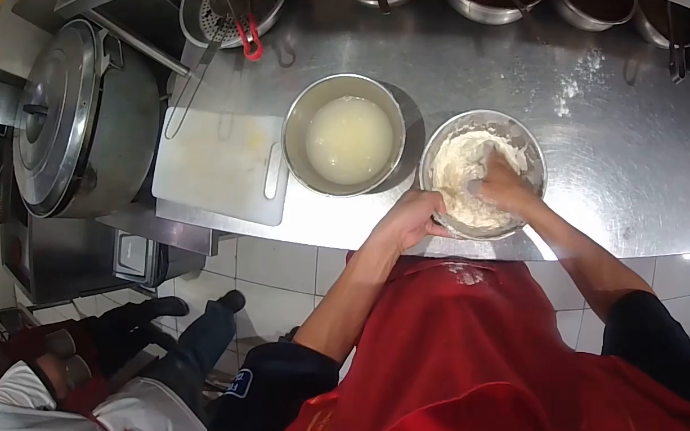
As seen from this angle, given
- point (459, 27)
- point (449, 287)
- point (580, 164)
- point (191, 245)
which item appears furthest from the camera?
point (191, 245)

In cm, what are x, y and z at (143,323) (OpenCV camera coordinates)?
(-114.9, 64.4, 165.1)

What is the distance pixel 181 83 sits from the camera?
2.194 ft

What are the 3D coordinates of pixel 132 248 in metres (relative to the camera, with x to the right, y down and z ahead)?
(-0.838, 0.160, 1.171)

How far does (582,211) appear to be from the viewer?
1.654ft

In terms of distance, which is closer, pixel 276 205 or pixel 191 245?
pixel 276 205

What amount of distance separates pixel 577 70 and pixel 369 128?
0.413 meters

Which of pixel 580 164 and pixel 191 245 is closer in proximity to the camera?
pixel 580 164

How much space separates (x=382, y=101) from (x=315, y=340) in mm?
387

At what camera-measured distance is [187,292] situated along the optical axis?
64.36 inches

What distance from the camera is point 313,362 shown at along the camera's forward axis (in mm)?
412

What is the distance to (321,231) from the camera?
2.262 feet

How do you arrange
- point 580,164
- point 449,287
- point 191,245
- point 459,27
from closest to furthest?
1. point 449,287
2. point 580,164
3. point 459,27
4. point 191,245

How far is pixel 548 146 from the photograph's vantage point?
1.701ft

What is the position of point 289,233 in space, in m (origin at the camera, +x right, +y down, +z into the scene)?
(-0.107, 0.036, 0.665)

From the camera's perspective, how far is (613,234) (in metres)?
0.487

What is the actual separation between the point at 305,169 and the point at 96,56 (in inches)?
21.85

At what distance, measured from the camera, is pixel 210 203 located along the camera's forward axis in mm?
649

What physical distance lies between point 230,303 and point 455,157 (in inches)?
52.21

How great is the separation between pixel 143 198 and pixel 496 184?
39.09 inches

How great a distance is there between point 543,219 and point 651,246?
0.338m

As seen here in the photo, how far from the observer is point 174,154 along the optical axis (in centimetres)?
66.7

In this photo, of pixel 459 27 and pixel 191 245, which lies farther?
pixel 191 245
